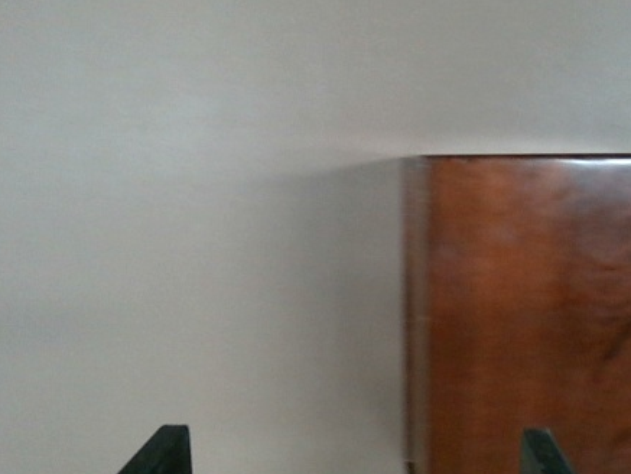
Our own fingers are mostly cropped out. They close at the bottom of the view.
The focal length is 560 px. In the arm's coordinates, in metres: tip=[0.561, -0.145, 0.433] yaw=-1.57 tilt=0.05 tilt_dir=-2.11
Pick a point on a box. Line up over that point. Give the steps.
Box: pixel (597, 357)
Going straight down, the gripper lands at: (363, 257)
Error right in the image ~ 0.170 m
Error up in the image ~ -0.050 m
Image right, in the arm's axes = (cos(yaw), sin(yaw)) = (cos(-1.57), sin(-1.57)) = (0.001, -1.000)
Image up, in the arm's axes = (-sin(yaw), cos(yaw)) = (1.000, 0.001)
Move = error right * image right + error up * image up = 0.170 * (0.001, -1.000) + (-0.050) * (1.000, 0.001) = (-0.050, -0.170) m
Goal = tip + move = (0.561, -0.145) + (-0.050, -0.170) = (0.511, -0.315) m
Length of the move = sqrt((-0.050)**2 + (-0.170)**2) = 0.177 m
Lined up before the move (within 0.02 m)? 0.177 >= 0.02, so no
